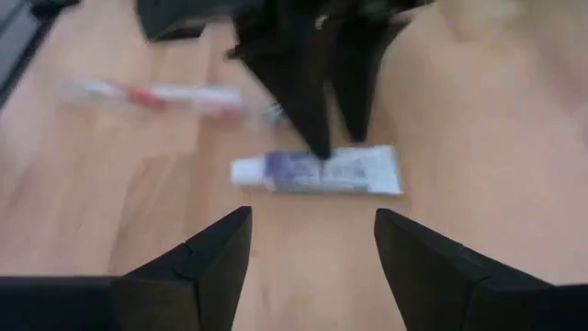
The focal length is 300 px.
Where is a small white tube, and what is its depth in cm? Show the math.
Pixel: (360, 170)
Edges: (231, 170), (397, 170)
Size in the image = 397 - 231 = 166 px
True size ≈ 10.6 cm
Depth = focal length * true size / size in the image = 300 * 10.6 / 166 = 19.2 cm
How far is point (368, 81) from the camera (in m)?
0.18
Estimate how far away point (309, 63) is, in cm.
14.7
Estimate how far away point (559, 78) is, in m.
0.20
